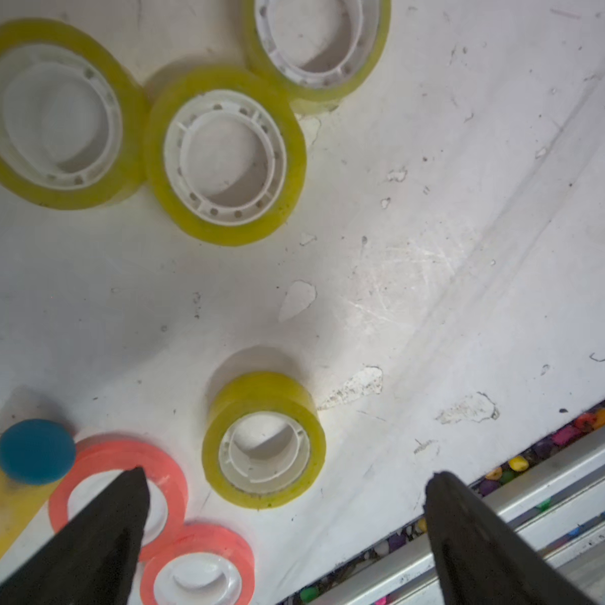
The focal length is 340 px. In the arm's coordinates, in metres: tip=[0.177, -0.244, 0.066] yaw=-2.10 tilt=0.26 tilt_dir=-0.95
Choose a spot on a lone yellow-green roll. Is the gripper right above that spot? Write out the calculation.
Lone yellow-green roll: at (265, 391)
Spot straight below the gripper: (282, 420)
Error right in the picture: about -0.007 m
Error up in the picture: about 0.010 m
Picture right, in the arm's axes = (cos(yaw), sin(yaw)) = (cos(-2.10), sin(-2.10)) = (-0.505, -0.863)
Picture up, in the arm's axes = (-sin(yaw), cos(yaw)) = (0.863, -0.505)
Move = error right * picture right + error up * picture up = -0.007 * (-0.505, -0.863) + 0.010 * (0.863, -0.505) = (0.012, 0.001) m
Target = tip + move = (0.177, -0.244) + (0.012, 0.001) = (0.189, -0.243) m
Length of the move = sqrt(0.012^2 + 0.001^2) = 0.012 m
Lined up (within 0.02 m)? 0.012 < 0.02, so yes
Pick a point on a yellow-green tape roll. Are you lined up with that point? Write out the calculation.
Yellow-green tape roll: at (263, 439)
Spot straight below the gripper: (282, 420)
Error right in the picture: about -0.008 m
Error up in the picture: about -0.021 m
Picture right, in the arm's axes = (cos(yaw), sin(yaw)) = (cos(-2.10), sin(-2.10)) = (-0.505, -0.863)
Picture up, in the arm's axes = (-sin(yaw), cos(yaw)) = (0.863, -0.505)
Move = error right * picture right + error up * picture up = -0.008 * (-0.505, -0.863) + (-0.021) * (0.863, -0.505) = (-0.014, 0.018) m
Target = tip + move = (0.177, -0.244) + (-0.014, 0.018) = (0.163, -0.226) m
Length of the move = sqrt((-0.014)^2 + 0.018^2) = 0.023 m
Lined up (within 0.02 m)? 0.023 >= 0.02, so no
